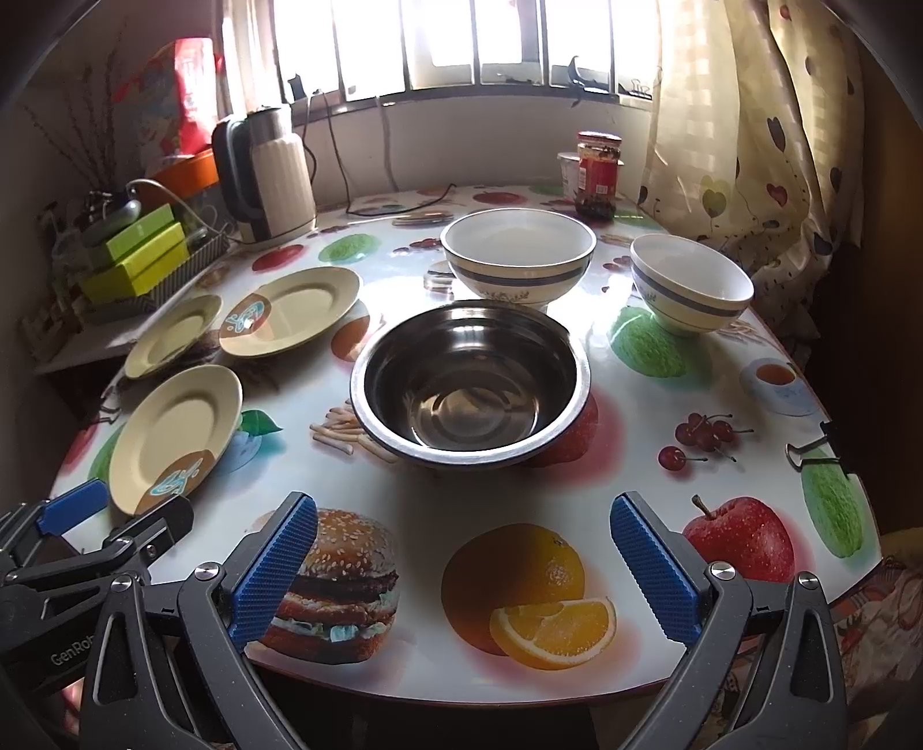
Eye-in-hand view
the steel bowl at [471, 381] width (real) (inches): 5.1
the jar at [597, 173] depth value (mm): 417
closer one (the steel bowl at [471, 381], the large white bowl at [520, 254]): steel bowl
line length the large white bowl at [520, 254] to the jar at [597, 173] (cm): 28.9
